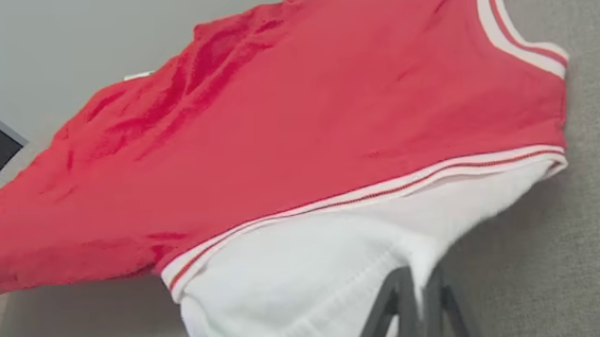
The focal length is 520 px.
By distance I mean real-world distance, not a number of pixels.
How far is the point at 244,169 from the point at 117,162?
0.498 feet

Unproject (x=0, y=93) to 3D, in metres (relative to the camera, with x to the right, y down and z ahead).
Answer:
(-0.564, -0.136, 1.152)

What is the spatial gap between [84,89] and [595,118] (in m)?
1.04

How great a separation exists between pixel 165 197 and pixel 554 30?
0.23m

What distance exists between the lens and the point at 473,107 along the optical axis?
235mm

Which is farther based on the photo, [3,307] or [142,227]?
[3,307]

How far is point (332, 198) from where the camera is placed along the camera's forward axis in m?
0.23

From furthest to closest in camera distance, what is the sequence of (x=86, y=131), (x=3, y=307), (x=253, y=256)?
(x=86, y=131) → (x=3, y=307) → (x=253, y=256)

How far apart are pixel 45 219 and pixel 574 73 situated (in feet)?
0.97

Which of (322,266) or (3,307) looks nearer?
(322,266)

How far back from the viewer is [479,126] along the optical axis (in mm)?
229

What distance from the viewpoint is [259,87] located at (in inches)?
14.87

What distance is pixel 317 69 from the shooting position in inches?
13.51

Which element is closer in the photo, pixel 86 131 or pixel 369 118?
pixel 369 118

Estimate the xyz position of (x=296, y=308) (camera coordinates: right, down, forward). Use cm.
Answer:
(-0.2, 4.2, 15.8)

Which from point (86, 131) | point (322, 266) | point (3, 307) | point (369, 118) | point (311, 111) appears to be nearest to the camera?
point (322, 266)

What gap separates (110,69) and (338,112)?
2.765 ft

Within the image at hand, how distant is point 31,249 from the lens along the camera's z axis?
28.8 centimetres

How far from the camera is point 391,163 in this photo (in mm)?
234

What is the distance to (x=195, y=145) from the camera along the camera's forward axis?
37.9 centimetres

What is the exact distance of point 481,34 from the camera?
276mm

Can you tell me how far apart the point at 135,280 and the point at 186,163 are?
8.0cm

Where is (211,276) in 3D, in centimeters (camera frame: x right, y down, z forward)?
(-3.0, 3.8, 18.8)
